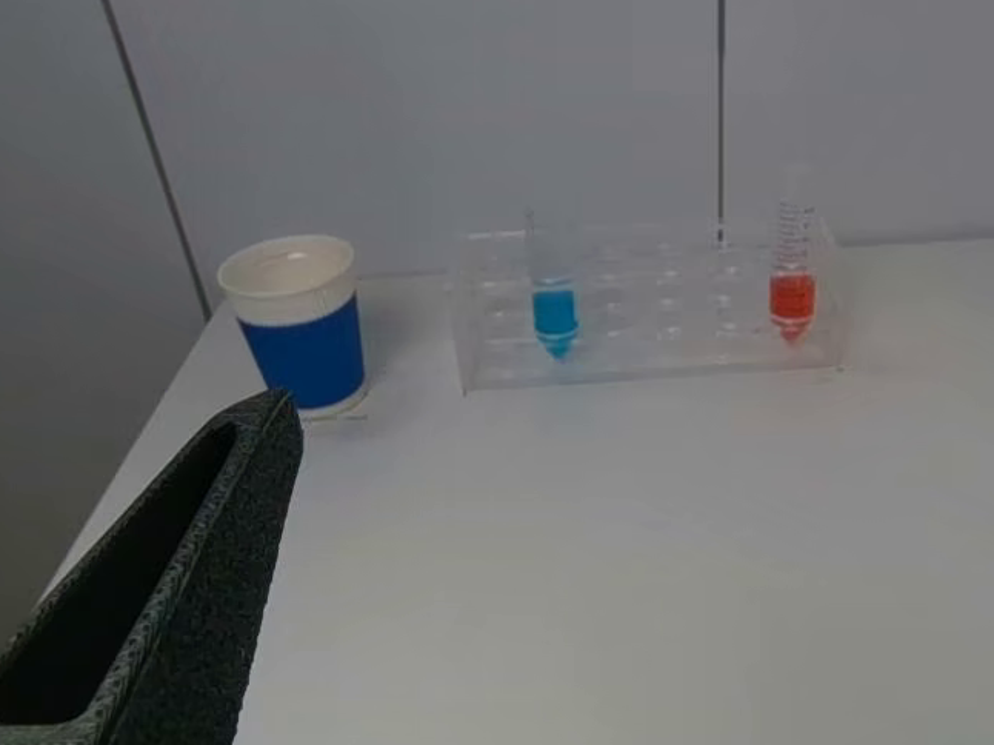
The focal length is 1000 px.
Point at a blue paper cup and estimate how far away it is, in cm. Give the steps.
Position in the image: (286, 276)
Opposite edges: (243, 333), (358, 322)
Apparent span = √((358 − 243)² + (333 − 322)²) = 116 px
Real span ≈ 6.5 cm
Distance = focal length × real span ÷ apparent span = 1000 × 6.5 ÷ 116 = 56.0 cm
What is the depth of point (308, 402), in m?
0.60
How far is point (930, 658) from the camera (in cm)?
41.9
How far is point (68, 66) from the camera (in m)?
0.68
